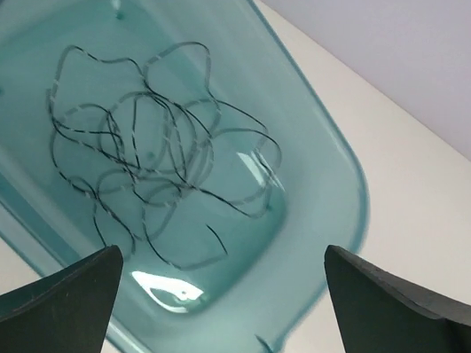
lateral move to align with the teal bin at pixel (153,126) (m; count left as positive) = 0.06
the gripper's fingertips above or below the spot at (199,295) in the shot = above
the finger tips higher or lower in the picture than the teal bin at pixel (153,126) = lower
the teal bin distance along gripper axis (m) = 0.19
